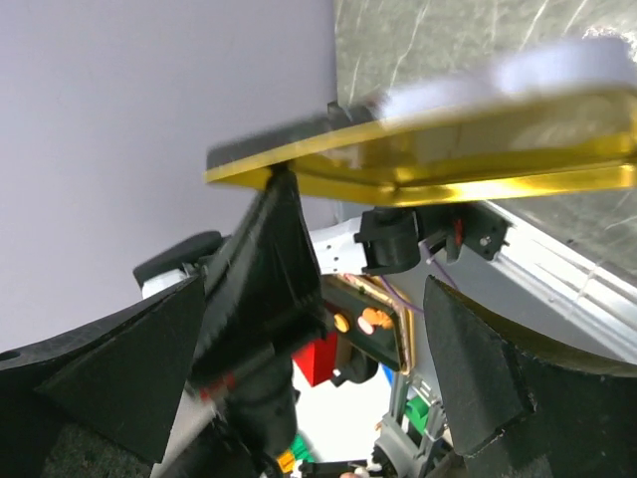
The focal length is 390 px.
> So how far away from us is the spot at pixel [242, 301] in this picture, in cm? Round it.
22 cm
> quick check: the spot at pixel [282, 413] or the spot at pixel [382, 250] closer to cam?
the spot at pixel [282, 413]
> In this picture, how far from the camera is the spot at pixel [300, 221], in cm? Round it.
24 cm
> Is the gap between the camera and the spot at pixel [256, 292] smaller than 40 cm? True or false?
true
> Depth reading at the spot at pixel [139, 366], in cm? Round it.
10 cm
